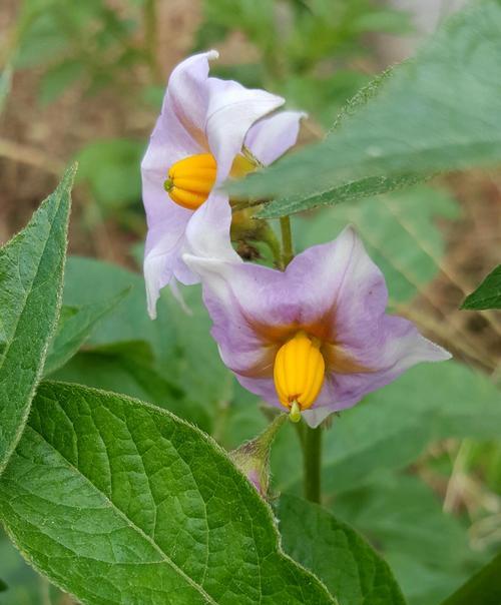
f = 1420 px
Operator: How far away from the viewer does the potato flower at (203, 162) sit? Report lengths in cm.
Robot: Looks like 17.9cm.
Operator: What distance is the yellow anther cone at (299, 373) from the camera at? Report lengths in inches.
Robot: About 6.6in from the camera.
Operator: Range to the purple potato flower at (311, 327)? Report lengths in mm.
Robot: Around 172mm.
